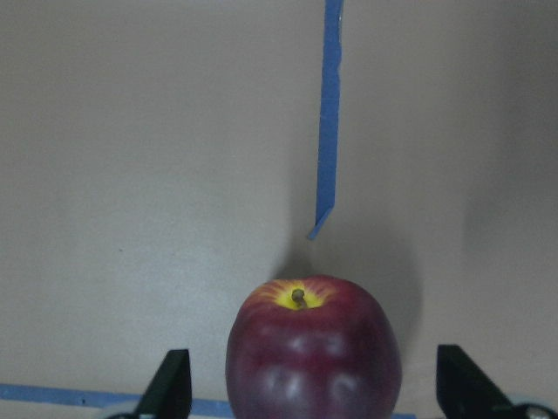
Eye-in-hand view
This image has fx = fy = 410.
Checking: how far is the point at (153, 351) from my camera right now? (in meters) Around 0.234 meters.
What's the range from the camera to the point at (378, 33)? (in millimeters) That's 210 millimeters.
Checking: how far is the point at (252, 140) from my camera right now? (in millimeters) Around 220 millimeters.
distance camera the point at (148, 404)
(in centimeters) 11.1 centimeters, roughly.
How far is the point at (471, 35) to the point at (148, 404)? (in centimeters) About 21.6 centimeters apart.
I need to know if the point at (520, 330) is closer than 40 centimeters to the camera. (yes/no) Yes
